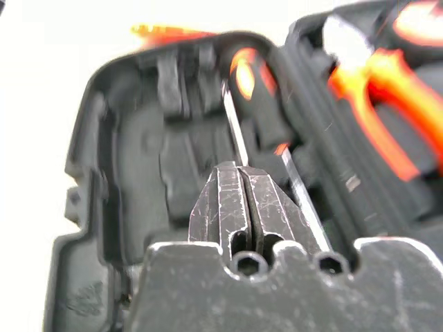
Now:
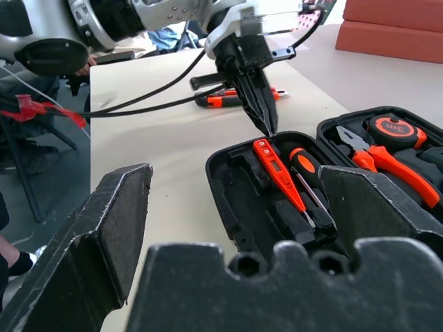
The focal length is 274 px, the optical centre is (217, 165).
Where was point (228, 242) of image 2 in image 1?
hidden
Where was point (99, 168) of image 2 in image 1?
out of view
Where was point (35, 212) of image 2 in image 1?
hidden
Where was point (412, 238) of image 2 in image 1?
on the gripper
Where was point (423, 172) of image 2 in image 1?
out of view
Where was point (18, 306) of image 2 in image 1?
on the gripper
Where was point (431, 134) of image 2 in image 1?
out of view
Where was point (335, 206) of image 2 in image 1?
on the gripper
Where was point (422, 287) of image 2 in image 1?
on the gripper
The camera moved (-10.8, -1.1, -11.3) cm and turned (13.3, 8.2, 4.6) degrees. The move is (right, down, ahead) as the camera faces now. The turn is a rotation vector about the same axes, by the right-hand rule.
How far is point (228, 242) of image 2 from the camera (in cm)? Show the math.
Match in image 1: hidden, so can't triangulate
Estimated depth: about 26.4 cm
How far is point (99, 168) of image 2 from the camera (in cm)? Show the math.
Match in image 1: out of view, so can't triangulate
Estimated depth: about 35.3 cm
